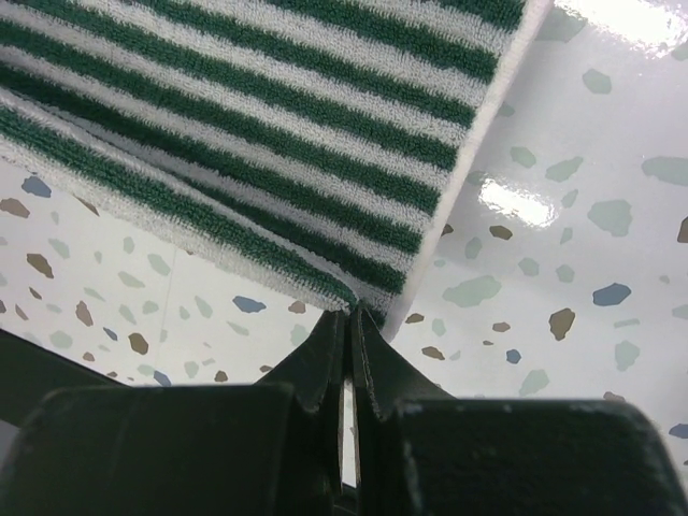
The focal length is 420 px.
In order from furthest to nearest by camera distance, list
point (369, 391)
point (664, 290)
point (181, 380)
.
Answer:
point (181, 380) > point (664, 290) > point (369, 391)

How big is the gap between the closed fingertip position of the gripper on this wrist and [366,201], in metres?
0.049

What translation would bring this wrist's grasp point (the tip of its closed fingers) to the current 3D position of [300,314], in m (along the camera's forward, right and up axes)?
(0.091, -0.028, -0.010)

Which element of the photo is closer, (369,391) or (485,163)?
(369,391)

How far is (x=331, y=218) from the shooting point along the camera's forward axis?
177 millimetres

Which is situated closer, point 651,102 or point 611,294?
point 651,102

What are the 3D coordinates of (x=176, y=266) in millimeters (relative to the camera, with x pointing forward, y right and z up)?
(242, -101, -1)

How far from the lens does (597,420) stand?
1.25 inches

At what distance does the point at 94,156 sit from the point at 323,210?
86 millimetres

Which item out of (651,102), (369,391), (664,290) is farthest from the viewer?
(664,290)

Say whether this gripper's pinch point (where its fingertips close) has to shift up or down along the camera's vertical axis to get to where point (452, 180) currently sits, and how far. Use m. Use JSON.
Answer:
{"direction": "up", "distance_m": 0.050}

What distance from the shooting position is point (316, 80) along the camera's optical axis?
0.534ft

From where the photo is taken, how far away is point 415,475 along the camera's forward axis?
0.031 meters

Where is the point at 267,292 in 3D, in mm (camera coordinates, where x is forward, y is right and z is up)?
(238, -48, -16)

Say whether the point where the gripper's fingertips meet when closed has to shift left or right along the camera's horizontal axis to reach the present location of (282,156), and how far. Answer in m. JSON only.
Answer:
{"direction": "left", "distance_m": 0.028}

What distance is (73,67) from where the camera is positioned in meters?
0.180

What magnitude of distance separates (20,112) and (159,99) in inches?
1.93

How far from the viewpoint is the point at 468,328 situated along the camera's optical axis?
0.727 ft

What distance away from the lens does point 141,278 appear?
253mm

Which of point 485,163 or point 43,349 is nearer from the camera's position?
point 485,163

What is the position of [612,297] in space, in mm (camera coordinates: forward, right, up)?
(196, 121, -15)

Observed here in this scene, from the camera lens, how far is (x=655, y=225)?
0.175 m

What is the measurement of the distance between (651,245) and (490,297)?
7.1 cm

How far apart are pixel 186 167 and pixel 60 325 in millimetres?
187

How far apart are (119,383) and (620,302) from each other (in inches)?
12.84

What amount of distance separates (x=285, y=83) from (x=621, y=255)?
16.1cm

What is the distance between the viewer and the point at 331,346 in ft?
0.334
